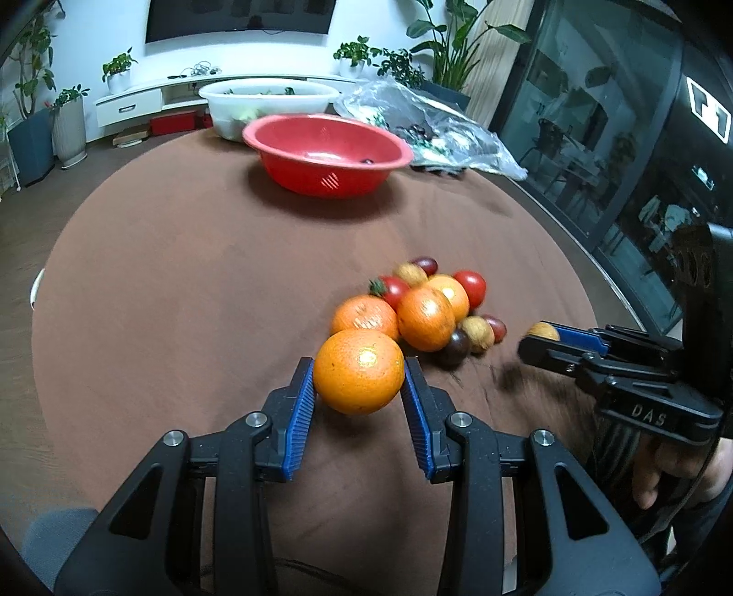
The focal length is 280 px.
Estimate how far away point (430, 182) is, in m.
0.388
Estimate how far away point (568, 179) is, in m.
1.828
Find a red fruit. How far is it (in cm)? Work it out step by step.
Location: (474, 284)
Edge pixels: (464, 270), (482, 302)
Size in the image = sqrt((482 - 464)^2 + (302 - 270)^2) = 37 px
True size ≈ 2.9 cm
Distance = focal length * true size / size in the image = 280 * 2.9 / 37 = 21.9 cm
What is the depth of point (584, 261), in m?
1.517
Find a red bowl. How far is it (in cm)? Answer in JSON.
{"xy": [296, 143], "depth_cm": 34.0}
